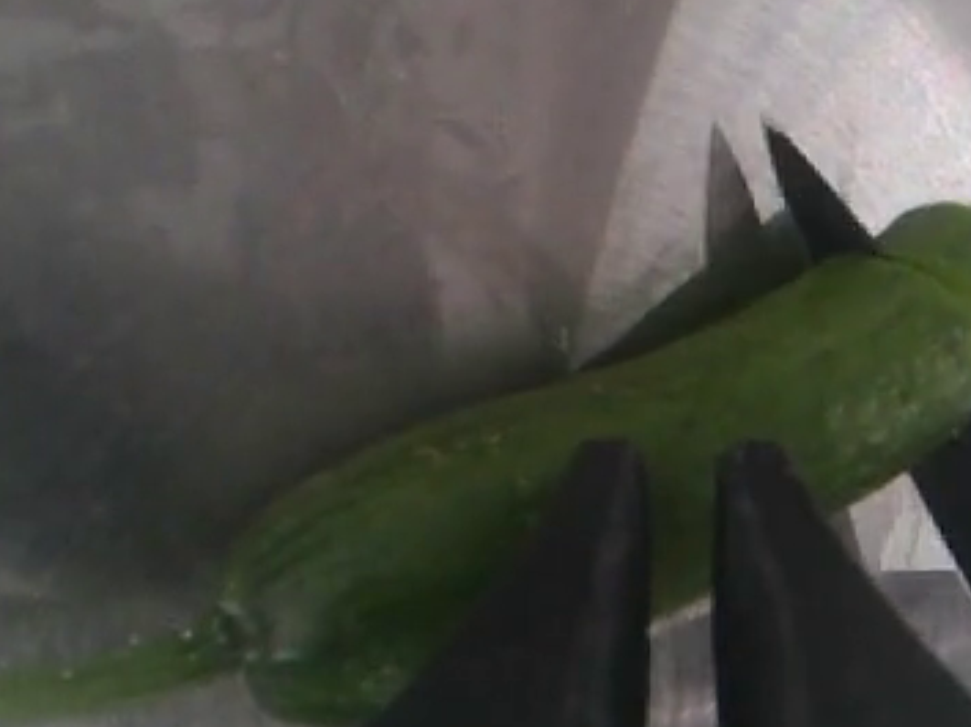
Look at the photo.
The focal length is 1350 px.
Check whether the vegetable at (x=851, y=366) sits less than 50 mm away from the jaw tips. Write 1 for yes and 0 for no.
1
